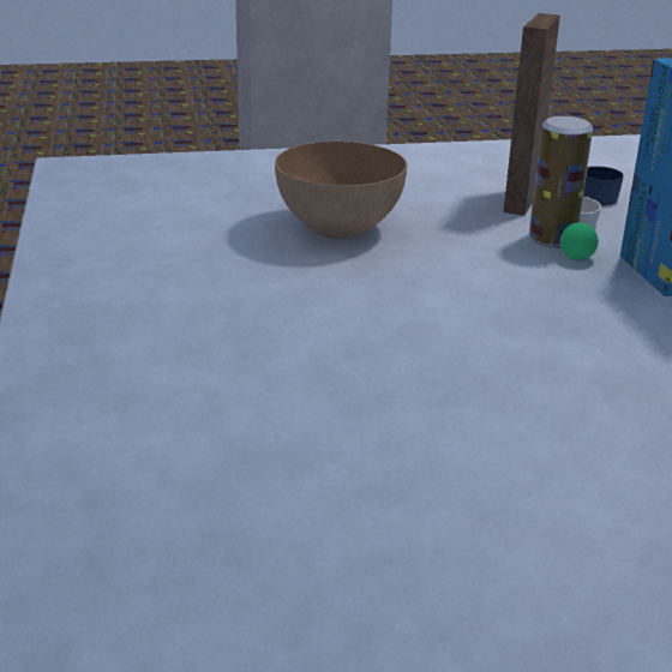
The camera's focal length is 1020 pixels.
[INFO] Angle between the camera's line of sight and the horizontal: 29 deg
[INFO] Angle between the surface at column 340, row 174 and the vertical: 25 deg
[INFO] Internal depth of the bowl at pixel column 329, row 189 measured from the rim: 74mm
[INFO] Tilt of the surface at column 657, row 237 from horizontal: 90 deg
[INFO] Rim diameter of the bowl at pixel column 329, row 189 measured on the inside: 142mm
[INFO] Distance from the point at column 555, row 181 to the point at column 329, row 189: 241mm
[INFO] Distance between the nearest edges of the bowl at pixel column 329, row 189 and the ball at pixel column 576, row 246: 177mm
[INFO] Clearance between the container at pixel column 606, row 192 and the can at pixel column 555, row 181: 100mm
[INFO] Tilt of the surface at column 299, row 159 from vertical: 7 deg
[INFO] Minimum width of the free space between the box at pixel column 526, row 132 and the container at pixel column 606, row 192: 47mm
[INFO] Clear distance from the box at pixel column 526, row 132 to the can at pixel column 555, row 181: 44mm
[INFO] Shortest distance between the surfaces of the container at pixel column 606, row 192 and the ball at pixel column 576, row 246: 146mm
